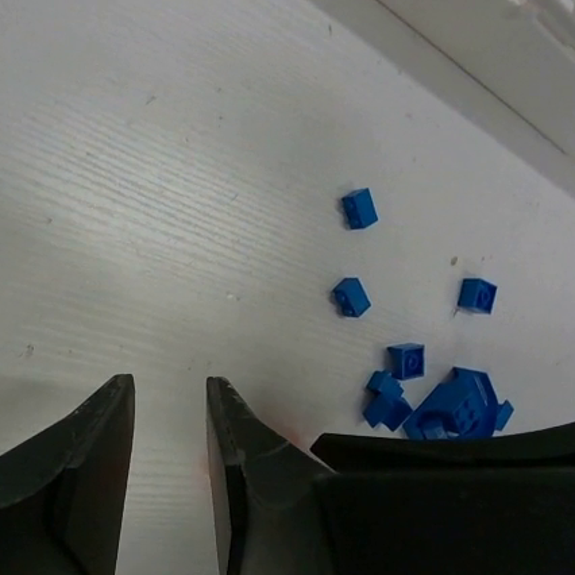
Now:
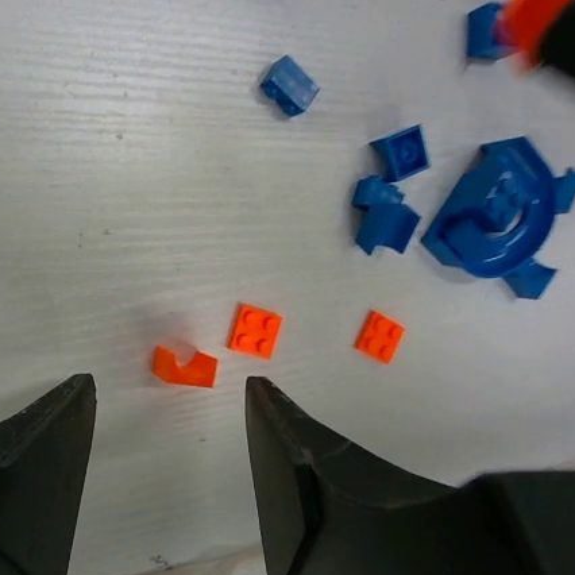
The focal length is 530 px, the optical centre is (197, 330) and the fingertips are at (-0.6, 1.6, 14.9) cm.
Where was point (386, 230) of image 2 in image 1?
[386, 412]
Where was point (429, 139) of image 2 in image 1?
[426, 356]
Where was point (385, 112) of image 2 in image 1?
[402, 329]
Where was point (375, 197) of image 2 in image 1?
[385, 387]
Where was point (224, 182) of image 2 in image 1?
[291, 349]
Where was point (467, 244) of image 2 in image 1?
[434, 436]
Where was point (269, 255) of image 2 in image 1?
[305, 409]
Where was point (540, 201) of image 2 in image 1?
[485, 419]
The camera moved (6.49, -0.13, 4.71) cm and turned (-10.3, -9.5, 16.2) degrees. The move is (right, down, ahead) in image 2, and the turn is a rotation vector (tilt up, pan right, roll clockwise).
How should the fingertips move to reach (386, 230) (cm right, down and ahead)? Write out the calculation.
Match in image 1: (386, 412)
Lens distortion: small
Corrected for the turn = (386, 412) rotated by (10.3, 9.5, -16.2) degrees = (494, 247)
Parallax in x = 494 - 386 = 108 px
Pixels from centre = 494 - 197 = 297 px
Depth = (focal length × move right - pixels from centre × move ahead) / parallax = (530 × 6.49 - 297 × 4.71) / 108 = (3439.7 - 1398.87) / 108 = 2040.83 / 108 = 18.9 cm
Right of the camera = (x - centre x) × depth / focal length = (386 - 197) × 18.9 / 530 = 6.7 cm
Down from the camera = (y - centre y) × depth / focal length = (230 - 330) × 18.9 / 530 = -3.6 cm
From the fingertips = (right, down, depth) - fingertips = (6.7, -3.6, 18.9) - (-0.6, 1.6, 14.9) = (7.3, -5.2, 4.0) cm
Would closing now pinch that exact spot? no
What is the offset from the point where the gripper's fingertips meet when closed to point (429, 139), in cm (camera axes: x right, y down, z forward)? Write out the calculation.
Match in image 1: (426, 356)
Lens distortion: small
Corrected for the turn = (426, 356) rotated by (10.3, 9.5, -16.2) degrees = (528, 173)
Parallax in x = 528 - 429 = 99 px
Pixels from centre = 528 - 197 = 331 px
Depth = (focal length × move right - pixels from centre × move ahead) / parallax = (530 × 6.49 - 331 × 4.71) / 99 = (3439.7 - 1559.01) / 99 = 1880.69 / 99 = 19.0 cm
Right of the camera = (x - centre x) × depth / focal length = (429 - 197) × 19.0 / 530 = 8.3 cm
Down from the camera = (y - centre y) × depth / focal length = (139 - 330) × 19.0 / 530 = -6.8 cm
From the fingertips = (right, down, depth) - fingertips = (8.3, -6.8, 19.0) - (-0.6, 1.6, 14.9) = (8.9, -8.4, 4.1) cm
Would closing now pinch that exact spot? no
